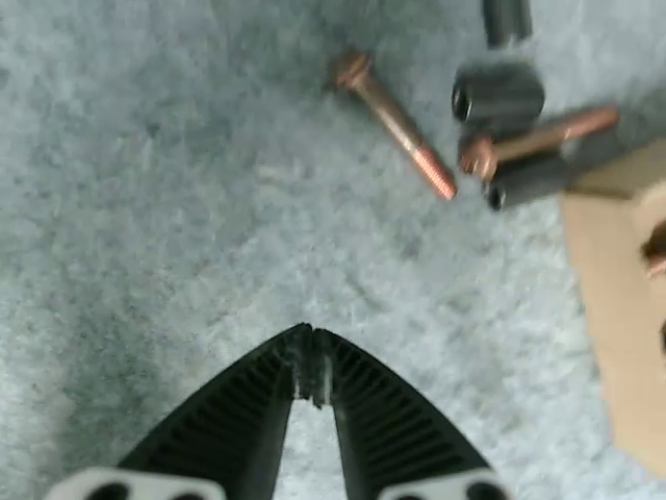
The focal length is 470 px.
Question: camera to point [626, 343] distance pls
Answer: 8.3 in

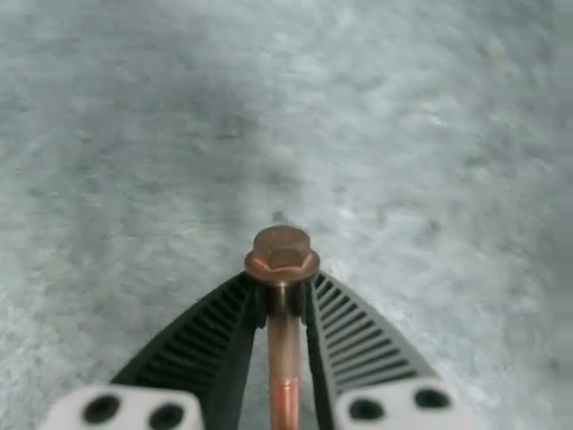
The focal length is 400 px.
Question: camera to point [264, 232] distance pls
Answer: 4.9 in

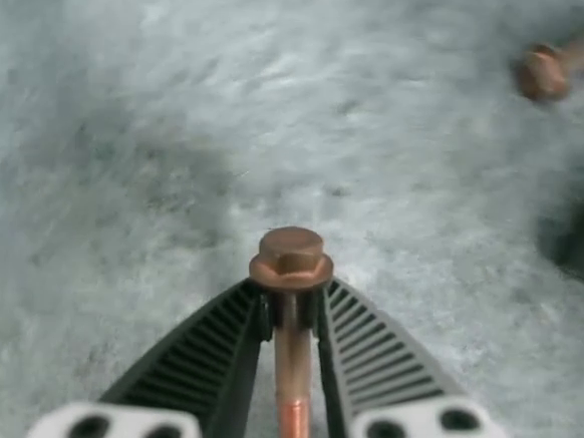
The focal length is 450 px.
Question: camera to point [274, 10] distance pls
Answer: 6.7 in

